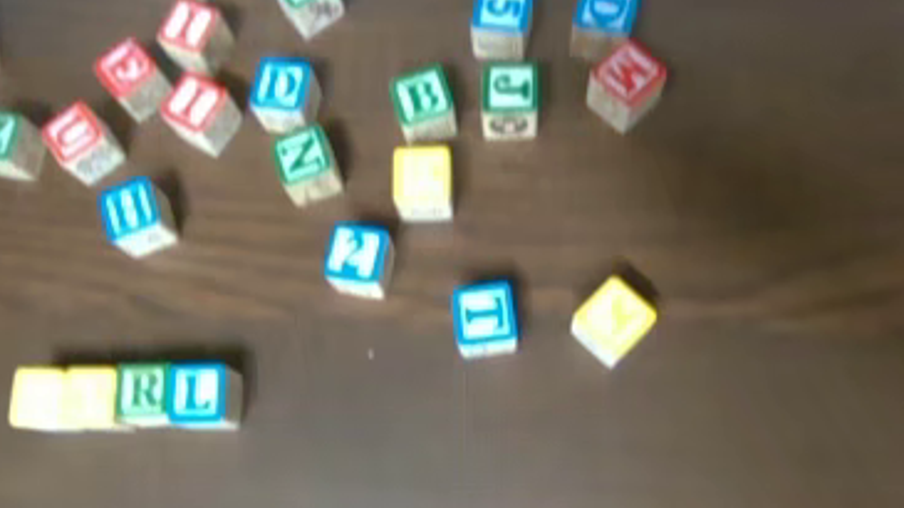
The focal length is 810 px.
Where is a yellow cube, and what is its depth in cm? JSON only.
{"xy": [615, 318], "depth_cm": 39.9}
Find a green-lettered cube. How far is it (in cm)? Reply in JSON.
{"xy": [305, 159], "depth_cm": 43.9}
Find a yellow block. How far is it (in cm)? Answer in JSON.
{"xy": [35, 380], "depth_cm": 43.3}
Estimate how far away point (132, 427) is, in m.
0.45
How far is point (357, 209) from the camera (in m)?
0.46
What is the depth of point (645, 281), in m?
0.43
